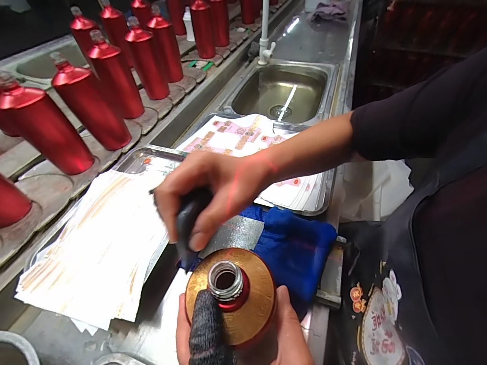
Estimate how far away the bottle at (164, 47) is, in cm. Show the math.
Opposite edges: (152, 5), (180, 80)
True size ≈ 27.1 cm
Apparent size = √((180 − 152)² + (80 − 5)²) = 80 px
Focal length ≈ 210 px
Depth = focal length × true size ÷ apparent size = 210 × 27.1 ÷ 80 = 71.1 cm
